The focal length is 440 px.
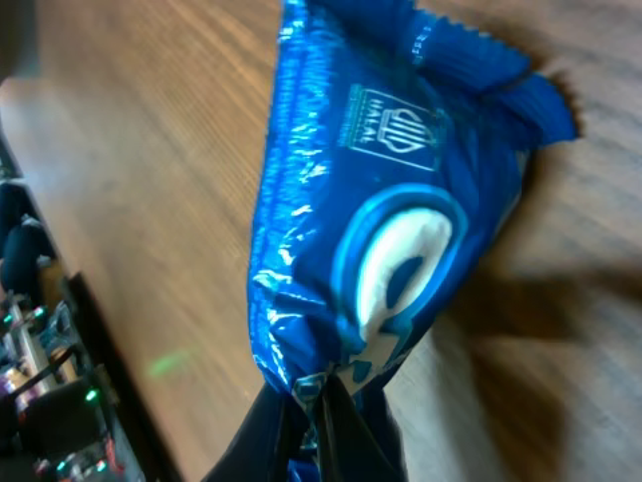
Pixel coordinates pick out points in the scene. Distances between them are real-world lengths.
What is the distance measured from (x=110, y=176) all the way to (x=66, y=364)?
0.706 ft

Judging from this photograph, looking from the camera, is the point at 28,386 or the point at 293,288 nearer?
the point at 293,288

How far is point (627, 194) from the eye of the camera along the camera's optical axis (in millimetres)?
86

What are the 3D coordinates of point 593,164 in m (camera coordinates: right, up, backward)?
(0.055, 0.015, -0.089)

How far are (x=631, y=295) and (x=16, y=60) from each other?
19.42 inches

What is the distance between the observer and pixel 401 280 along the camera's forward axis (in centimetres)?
7.7

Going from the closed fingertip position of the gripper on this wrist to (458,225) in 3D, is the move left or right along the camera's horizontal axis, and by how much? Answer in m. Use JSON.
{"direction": "right", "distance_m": 0.028}

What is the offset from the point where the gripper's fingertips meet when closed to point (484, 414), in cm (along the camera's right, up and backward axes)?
(5.0, -1.4, -2.7)

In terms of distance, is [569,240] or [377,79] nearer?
[377,79]

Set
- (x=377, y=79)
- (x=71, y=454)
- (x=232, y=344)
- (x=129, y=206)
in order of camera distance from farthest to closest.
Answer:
(x=71, y=454), (x=129, y=206), (x=232, y=344), (x=377, y=79)

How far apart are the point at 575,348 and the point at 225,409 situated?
0.209 m

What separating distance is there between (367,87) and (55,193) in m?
0.513

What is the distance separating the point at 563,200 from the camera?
0.095m

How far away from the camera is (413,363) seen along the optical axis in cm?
13.7

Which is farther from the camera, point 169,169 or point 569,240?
point 169,169

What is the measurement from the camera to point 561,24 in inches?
3.44

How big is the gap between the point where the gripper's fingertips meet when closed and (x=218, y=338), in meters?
0.156

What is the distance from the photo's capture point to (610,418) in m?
0.098

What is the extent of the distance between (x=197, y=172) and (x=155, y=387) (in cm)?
22.4

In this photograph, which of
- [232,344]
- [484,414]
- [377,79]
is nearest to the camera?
[377,79]

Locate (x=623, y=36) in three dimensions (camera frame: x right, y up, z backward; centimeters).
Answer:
(5.5, 3.7, -8.1)

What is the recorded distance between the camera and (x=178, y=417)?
32.8 centimetres

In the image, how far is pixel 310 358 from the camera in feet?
0.239

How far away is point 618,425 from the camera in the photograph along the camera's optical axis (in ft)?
0.318

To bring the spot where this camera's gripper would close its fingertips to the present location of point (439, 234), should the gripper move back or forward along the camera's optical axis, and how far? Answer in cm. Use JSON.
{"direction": "back", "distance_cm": 1.8}

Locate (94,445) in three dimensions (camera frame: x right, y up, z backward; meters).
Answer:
(-0.215, -0.194, -0.401)

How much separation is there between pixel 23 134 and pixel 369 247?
63.3 centimetres
